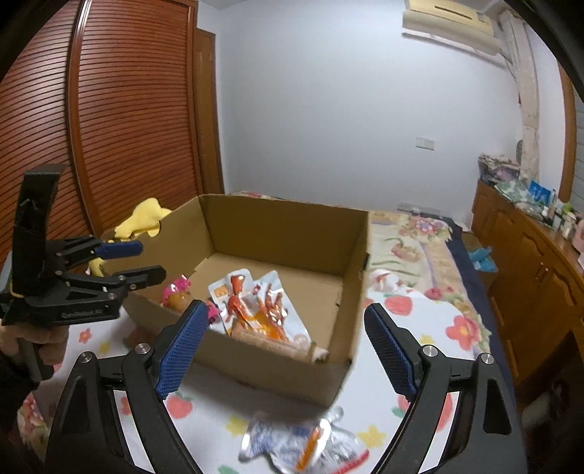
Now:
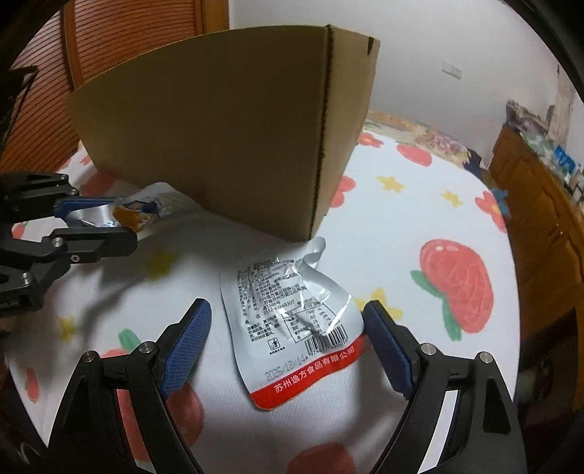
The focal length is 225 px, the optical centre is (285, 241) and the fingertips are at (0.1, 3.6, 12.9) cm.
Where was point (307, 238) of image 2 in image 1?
[329, 405]
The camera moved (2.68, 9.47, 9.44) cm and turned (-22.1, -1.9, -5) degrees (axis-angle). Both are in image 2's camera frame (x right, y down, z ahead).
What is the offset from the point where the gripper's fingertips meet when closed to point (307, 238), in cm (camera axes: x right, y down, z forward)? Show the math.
In image 1: (329, 405)
Lens distortion: too large to triangulate
Depth by eye ≈ 13.6 cm
Right of the camera = (x − centre x) × depth / focal length = (307 − 285) × 13.6 / 225 = 1.3 cm
Down from the camera = (y − centre y) × depth / focal length = (238 − 241) × 13.6 / 225 = -0.2 cm
From the fingertips = (right, down, depth) − fingertips = (1.3, -0.2, 13.6) − (0.1, 3.6, 12.9) = (1.2, -3.8, 0.7) cm
Between the fingers? no
